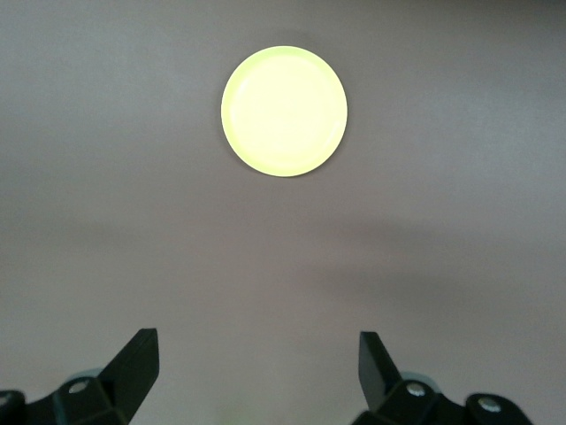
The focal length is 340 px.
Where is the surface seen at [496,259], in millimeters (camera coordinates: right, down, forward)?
(355, 77, 570)

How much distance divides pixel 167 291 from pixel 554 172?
66.1 centimetres

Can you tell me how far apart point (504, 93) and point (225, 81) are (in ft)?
1.39

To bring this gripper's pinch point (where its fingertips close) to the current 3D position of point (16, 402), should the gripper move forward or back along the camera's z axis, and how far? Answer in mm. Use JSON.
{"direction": "back", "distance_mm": 50}

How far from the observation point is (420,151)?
1.752ft

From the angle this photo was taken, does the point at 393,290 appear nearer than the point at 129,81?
No

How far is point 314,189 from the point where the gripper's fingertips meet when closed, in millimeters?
399

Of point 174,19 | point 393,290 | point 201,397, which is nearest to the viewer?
point 174,19

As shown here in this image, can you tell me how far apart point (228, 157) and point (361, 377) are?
1.439 ft

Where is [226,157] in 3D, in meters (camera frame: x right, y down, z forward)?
(-0.091, -0.089, 0.535)

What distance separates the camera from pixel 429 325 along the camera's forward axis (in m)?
0.59

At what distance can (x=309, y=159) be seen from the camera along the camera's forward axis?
525 millimetres

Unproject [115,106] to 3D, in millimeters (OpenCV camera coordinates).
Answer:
(-259, -163, 518)

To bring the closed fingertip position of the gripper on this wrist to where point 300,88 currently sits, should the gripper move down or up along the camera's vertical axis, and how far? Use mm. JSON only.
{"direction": "up", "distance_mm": 244}

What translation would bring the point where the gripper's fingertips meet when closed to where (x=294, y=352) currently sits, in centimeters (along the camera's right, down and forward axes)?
(2.8, 18.6, 44.1)

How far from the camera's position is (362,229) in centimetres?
55.9

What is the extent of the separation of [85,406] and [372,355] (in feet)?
0.31

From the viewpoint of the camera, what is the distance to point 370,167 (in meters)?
0.54

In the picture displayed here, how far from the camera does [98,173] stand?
53.9cm

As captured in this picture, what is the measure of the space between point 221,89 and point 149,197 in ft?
0.67

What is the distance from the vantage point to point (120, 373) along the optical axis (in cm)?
11.5

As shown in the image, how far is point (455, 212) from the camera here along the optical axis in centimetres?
55.4

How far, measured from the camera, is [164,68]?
50.8 cm

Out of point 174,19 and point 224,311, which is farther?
point 224,311

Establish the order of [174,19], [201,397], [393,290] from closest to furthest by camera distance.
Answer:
1. [174,19]
2. [393,290]
3. [201,397]

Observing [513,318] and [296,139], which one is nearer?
[296,139]

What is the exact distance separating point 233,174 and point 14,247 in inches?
15.25
